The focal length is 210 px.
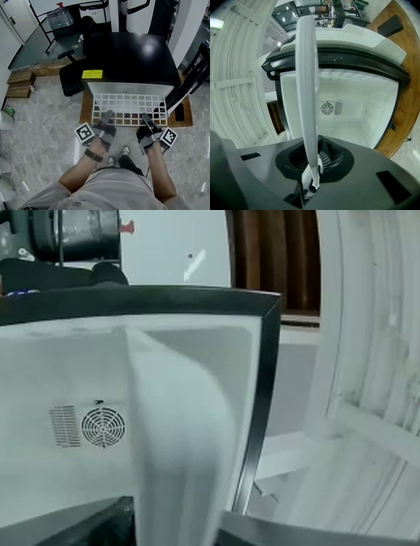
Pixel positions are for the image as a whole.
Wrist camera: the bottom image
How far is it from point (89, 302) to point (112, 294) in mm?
15

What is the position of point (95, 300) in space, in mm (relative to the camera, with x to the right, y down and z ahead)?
(-66, -49, 113)

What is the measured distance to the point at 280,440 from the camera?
1.749 metres

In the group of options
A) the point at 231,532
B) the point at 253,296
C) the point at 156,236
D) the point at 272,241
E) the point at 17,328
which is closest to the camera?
the point at 231,532

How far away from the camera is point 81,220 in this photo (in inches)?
56.55

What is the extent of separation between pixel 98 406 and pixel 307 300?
1.942 meters

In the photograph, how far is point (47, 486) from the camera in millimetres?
297

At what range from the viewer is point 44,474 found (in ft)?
0.953

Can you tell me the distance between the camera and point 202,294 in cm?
13.9

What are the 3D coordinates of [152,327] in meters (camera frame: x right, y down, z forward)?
(-0.035, -0.033, 0.131)

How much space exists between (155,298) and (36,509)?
18.45 inches

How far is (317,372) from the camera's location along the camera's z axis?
1.725 m

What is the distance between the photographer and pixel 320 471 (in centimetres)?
179.4

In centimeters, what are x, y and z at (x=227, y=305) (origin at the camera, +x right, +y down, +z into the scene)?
(1.3, -4.9, 14.7)

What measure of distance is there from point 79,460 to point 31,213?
2.153m

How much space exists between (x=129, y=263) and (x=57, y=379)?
1383 mm

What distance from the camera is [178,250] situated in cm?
146.4

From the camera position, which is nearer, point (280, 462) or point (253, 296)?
point (253, 296)

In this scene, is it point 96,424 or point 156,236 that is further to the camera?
point 156,236

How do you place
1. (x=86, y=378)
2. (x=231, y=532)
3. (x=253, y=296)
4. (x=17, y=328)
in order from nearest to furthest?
(x=231, y=532) → (x=17, y=328) → (x=253, y=296) → (x=86, y=378)

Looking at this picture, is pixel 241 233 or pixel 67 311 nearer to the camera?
pixel 67 311

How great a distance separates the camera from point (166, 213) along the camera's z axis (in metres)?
1.374

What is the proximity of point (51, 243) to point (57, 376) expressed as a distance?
6.079 feet
